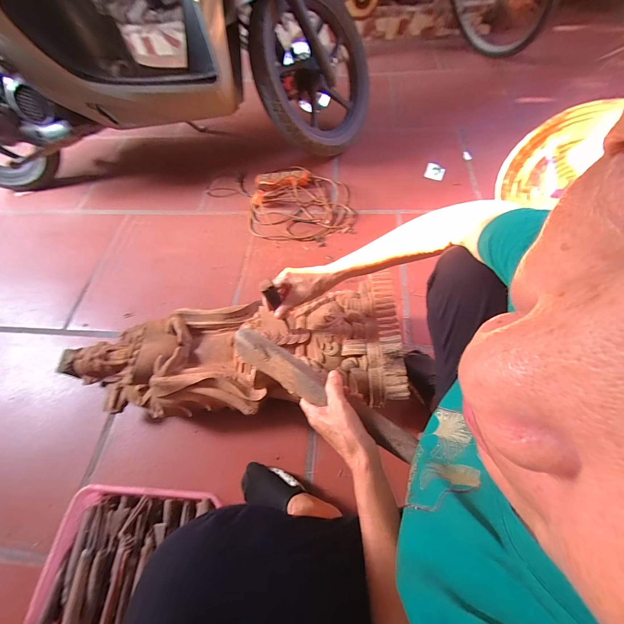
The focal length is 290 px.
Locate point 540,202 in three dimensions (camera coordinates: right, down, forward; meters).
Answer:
(0.774, -0.372, 0.966)

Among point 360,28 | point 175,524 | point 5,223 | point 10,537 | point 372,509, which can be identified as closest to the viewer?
point 372,509

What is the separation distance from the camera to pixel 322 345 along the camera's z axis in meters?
0.57

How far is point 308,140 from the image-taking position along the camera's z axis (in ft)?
3.36

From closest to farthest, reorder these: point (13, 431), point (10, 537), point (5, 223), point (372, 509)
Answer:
point (372, 509) < point (10, 537) < point (13, 431) < point (5, 223)

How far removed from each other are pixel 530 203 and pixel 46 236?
1.75 metres

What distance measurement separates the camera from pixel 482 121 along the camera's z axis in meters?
1.25

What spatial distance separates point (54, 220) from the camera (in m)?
1.11

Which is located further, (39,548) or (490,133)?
(490,133)

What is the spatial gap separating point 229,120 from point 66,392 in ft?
3.79

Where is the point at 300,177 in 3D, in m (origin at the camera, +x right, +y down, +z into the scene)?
(-0.041, -0.497, 1.050)

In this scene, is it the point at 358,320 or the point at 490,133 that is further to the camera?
the point at 490,133

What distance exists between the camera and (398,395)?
1.634 ft

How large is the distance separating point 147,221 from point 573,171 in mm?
1476

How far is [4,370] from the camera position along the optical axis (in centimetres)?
80.7

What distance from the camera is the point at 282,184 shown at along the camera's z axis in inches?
41.64

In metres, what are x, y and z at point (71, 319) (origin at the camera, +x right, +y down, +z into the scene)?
(-0.747, 0.023, 0.888)

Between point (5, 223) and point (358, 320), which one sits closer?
point (358, 320)

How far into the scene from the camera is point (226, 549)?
11.06 inches

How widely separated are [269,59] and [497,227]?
3.248ft

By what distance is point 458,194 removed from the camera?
1047 mm

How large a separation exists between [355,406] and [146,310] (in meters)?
0.77

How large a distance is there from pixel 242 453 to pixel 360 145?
47.01 inches
